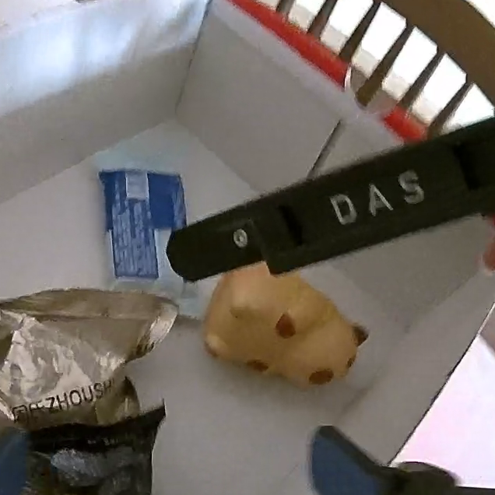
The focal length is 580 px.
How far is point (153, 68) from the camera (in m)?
0.311
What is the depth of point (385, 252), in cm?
30.3
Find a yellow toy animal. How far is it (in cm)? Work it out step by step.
Pixel: (272, 324)
Opposite edges: (211, 300), (356, 350)
Apparent size = sqrt((356 - 211)**2 + (350 - 300)**2) = 153 px
True size ~ 7.2 cm
Depth = focal length * true size / apparent size = 580 * 7.2 / 153 = 27.3 cm
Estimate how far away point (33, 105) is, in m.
0.262
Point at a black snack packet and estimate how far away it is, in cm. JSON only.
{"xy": [99, 465], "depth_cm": 20.3}
